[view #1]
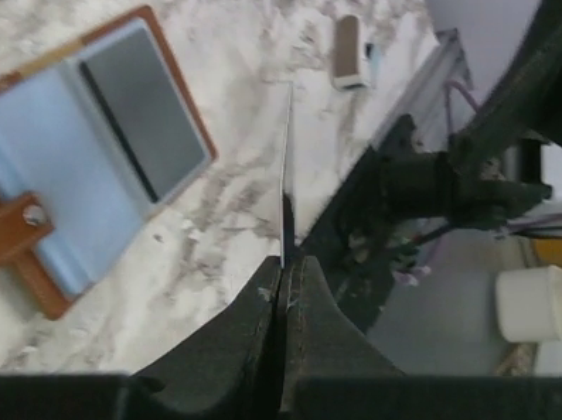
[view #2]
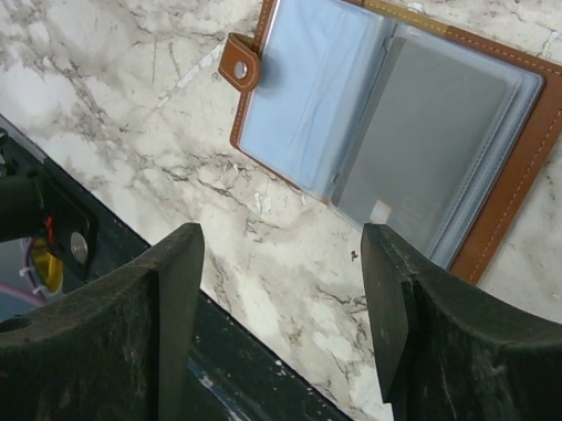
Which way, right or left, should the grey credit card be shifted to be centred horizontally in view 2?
left
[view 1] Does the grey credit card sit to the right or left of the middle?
left
